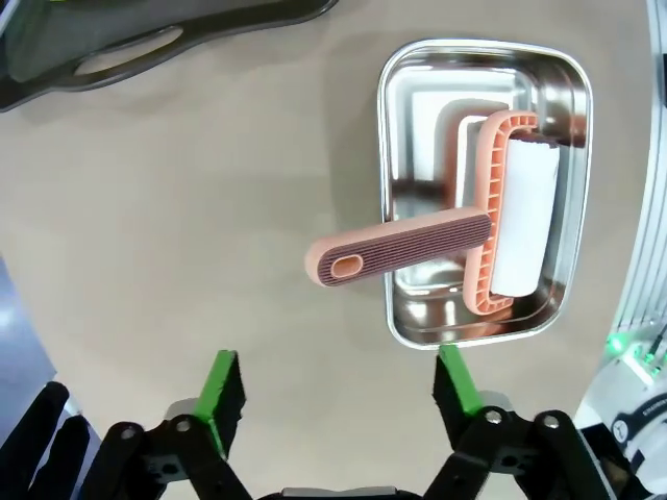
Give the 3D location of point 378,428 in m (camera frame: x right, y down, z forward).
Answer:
(0.046, 0.174, 0.351)

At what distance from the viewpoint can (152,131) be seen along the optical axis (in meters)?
0.23

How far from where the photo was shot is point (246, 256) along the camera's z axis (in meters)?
0.27

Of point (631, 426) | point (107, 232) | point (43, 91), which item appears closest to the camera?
point (43, 91)

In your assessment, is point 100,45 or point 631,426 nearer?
point 100,45

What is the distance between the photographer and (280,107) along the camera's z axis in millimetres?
223

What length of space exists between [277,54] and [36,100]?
0.19 metres

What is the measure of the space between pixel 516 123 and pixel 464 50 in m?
0.05

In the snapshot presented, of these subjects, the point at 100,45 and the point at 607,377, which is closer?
the point at 100,45

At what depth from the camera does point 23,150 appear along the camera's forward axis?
224 mm

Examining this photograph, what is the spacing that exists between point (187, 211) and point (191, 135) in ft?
0.18

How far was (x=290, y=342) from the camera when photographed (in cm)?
30.0

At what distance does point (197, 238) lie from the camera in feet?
0.85

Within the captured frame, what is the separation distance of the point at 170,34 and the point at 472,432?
261mm

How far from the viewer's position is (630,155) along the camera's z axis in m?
0.23

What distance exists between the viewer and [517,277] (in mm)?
224

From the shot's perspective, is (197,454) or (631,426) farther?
(631,426)

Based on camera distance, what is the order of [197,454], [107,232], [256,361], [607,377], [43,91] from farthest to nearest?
[607,377], [256,361], [107,232], [43,91], [197,454]

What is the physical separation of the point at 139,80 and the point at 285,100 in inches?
4.01

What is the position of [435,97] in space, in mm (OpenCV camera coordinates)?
(64, -100, 218)

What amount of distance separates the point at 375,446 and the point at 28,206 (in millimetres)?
406

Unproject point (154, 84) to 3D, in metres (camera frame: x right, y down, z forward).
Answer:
(-0.117, -0.112, 0.212)

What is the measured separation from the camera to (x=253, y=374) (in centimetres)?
31.6
